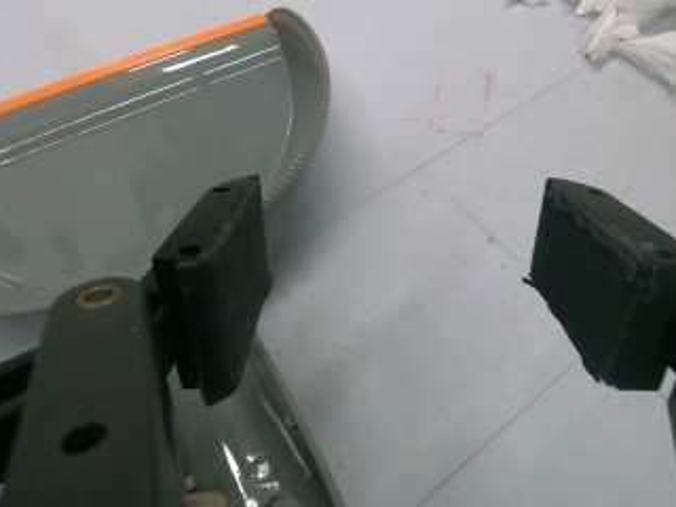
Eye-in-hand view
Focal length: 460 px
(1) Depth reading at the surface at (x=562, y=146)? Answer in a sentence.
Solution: The surface at (x=562, y=146) has a depth from the camera of 187 millimetres.
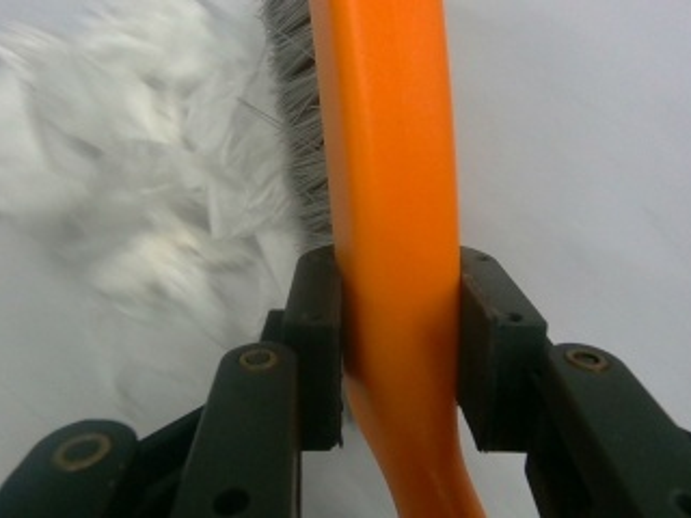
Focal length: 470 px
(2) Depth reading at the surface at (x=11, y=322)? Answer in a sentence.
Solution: The surface at (x=11, y=322) has a depth from the camera of 162 millimetres.
